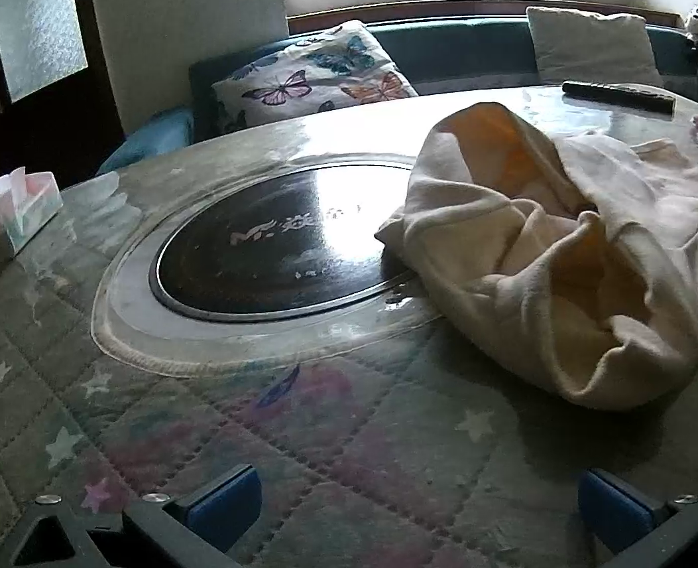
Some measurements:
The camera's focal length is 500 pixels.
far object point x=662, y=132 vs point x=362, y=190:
point x=662, y=132
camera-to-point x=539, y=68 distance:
1776 mm
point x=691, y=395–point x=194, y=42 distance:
2081 mm
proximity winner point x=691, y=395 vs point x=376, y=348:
point x=691, y=395
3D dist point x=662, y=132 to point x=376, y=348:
452 mm
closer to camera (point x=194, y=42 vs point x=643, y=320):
point x=643, y=320
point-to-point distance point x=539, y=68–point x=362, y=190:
1770 mm
